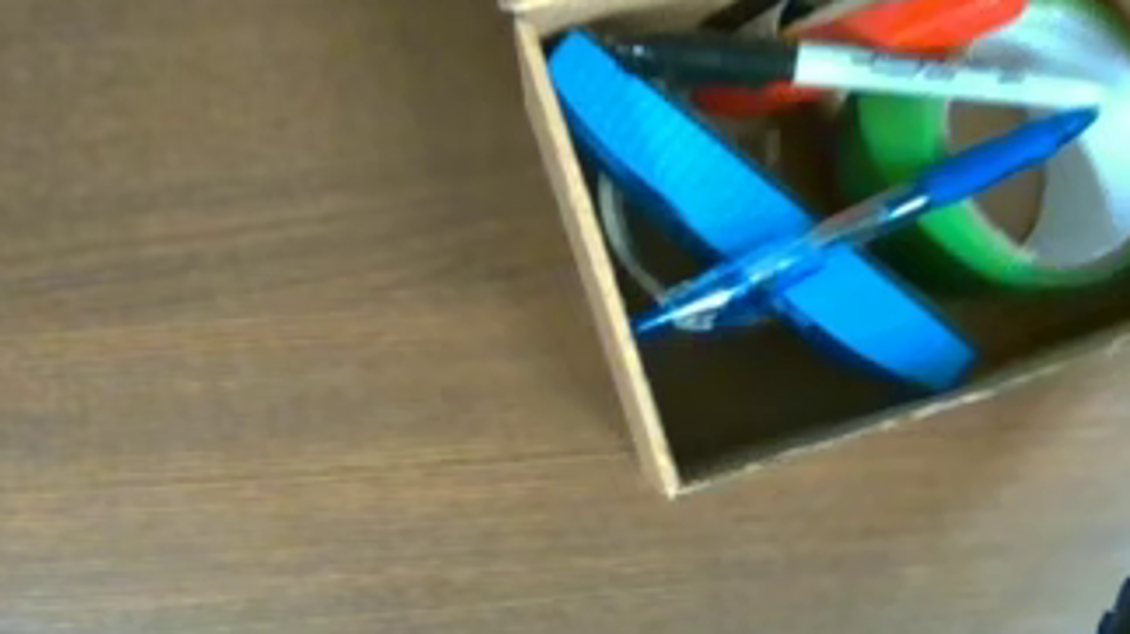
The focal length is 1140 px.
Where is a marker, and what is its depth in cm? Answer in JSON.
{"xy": [697, 309], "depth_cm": 30.8}
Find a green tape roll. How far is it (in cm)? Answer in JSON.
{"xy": [1107, 180], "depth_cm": 35.0}
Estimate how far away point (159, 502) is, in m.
0.390
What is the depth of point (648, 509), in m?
0.386
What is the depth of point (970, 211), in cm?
32.5
